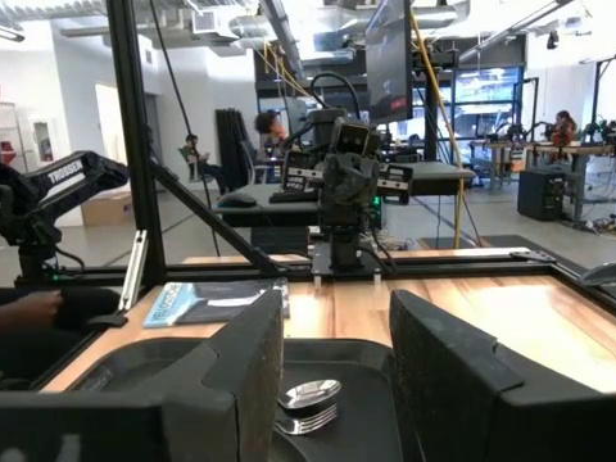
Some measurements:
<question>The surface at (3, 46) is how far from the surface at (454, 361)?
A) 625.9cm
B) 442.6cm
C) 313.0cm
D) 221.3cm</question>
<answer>A)</answer>
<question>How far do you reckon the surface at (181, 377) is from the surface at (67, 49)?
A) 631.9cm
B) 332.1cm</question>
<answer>A)</answer>
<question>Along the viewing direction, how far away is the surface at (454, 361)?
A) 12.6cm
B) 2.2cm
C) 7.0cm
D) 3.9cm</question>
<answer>C)</answer>
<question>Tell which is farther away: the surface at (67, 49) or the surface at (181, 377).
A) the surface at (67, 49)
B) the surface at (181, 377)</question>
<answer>A)</answer>
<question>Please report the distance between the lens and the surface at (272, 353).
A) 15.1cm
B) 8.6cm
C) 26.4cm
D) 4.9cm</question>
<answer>B)</answer>
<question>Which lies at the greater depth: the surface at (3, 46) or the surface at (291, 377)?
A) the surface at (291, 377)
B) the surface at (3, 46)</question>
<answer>B)</answer>
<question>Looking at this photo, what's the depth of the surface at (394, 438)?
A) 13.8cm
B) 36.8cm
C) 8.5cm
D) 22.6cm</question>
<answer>B)</answer>
